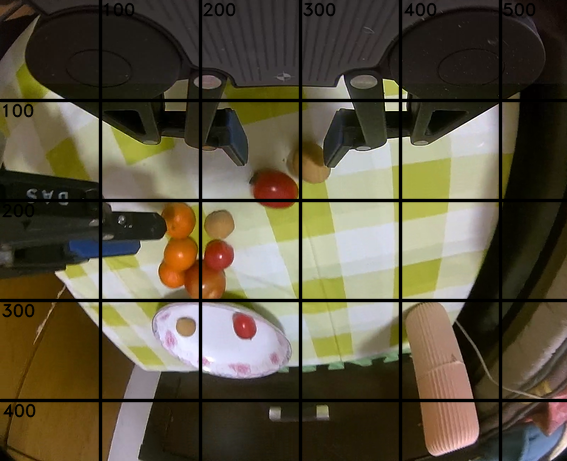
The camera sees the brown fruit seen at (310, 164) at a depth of 18.2cm.
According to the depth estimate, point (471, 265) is 25.1cm from the camera.
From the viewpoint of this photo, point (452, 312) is 30.1cm away.
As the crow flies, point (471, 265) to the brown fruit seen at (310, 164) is 23.1cm.
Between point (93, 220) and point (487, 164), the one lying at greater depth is point (487, 164).
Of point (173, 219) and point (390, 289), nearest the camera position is point (173, 219).
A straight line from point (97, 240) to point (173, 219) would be 9.6cm long.
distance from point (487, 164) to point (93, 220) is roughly 28.7cm
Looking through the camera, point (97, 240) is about 12.4cm away.
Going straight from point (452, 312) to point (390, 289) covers 12.5cm.
